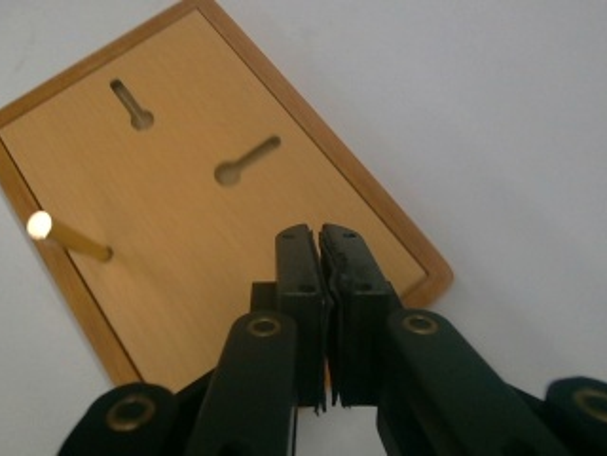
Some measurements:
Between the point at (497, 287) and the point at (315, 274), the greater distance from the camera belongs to the point at (497, 287).
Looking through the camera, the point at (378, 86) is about eight inches away.
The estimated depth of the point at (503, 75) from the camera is eight inches.
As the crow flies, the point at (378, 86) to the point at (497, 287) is four inches.
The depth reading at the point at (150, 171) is seven inches.
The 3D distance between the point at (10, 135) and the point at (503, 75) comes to nine inches.
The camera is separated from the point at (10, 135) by eight inches.
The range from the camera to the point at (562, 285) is seven inches.
